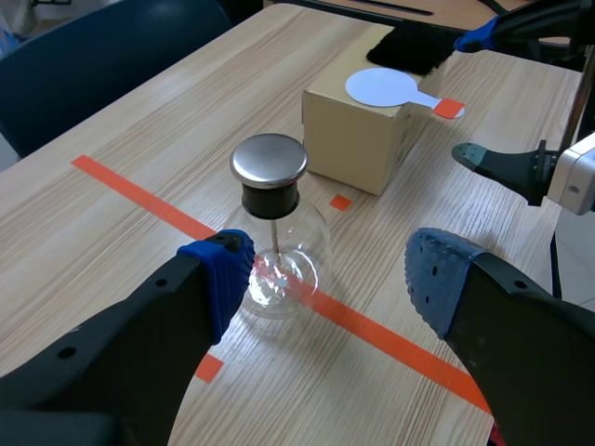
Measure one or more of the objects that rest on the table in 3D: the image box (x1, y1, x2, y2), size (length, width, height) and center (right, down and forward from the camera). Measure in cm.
1. glass bottle: [225, 134, 331, 319], [7.8, 5.6, 15.5], [-1.4, 1.3, 28.6] cm

